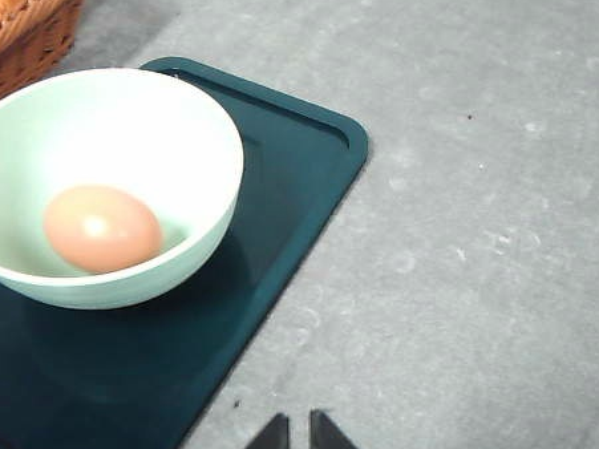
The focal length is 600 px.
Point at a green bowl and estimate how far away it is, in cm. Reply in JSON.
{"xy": [168, 132], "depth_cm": 30.7}
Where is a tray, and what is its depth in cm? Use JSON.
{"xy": [260, 276], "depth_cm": 31.0}
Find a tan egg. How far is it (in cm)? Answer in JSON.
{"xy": [104, 229], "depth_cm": 27.0}
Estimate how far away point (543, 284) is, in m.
0.315
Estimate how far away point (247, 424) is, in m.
0.270
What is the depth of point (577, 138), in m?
0.375
